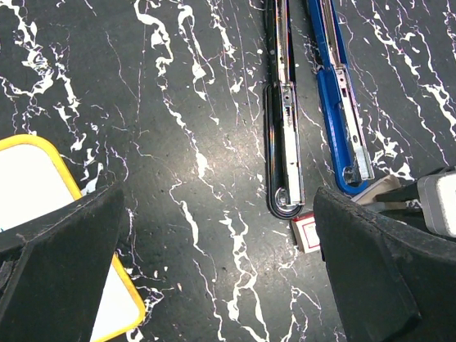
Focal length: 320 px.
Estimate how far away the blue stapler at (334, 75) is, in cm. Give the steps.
Physical size ~ 3.6 cm
Edge pixels: (317, 79), (348, 73)
Size in the image = sqrt((348 - 317)**2 + (79 - 73)**2) = 32 px
Distance from the camera = focal length * physical size / size in the image = 320 * 3.6 / 32 = 36.0 cm
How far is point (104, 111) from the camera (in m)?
0.359
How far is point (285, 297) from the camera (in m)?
0.355
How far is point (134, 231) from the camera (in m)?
0.345
